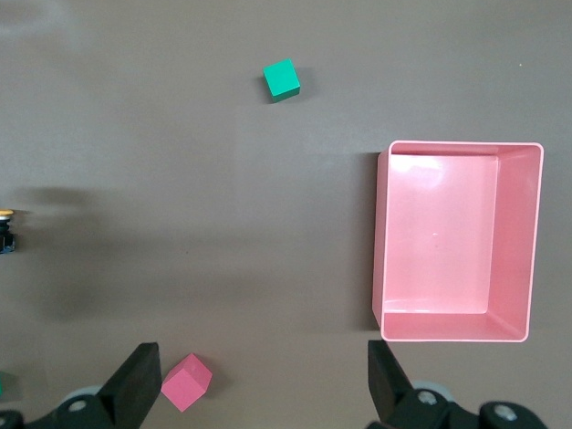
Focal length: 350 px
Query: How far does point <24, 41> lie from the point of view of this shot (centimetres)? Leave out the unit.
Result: 62.3
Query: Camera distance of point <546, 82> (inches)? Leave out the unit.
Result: 24.5
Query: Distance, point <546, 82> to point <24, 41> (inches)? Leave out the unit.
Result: 36.5
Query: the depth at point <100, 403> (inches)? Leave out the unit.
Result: 4.2
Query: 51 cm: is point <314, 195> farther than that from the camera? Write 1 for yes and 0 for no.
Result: 1
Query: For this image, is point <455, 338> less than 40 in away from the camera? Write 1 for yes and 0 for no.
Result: 1
